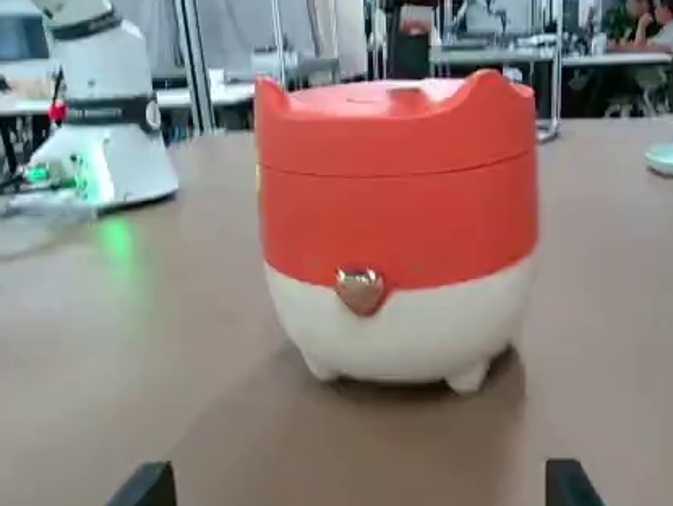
Operator: So how far away from us is the surface at (245, 467) in this picture? Round it.
Robot: about 0.34 meters
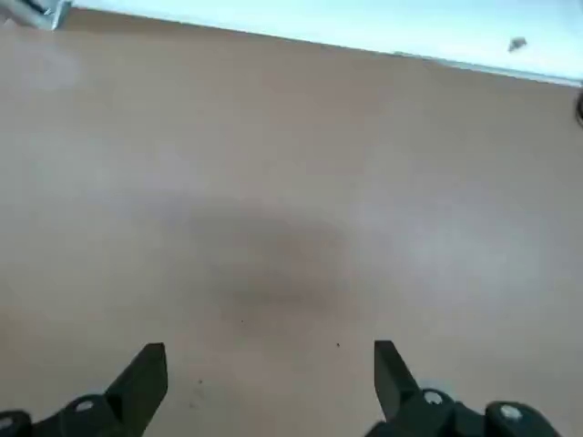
Operator: So how far away from us is the surface at (80, 278) in this picture? Round it.
Robot: about 0.42 meters
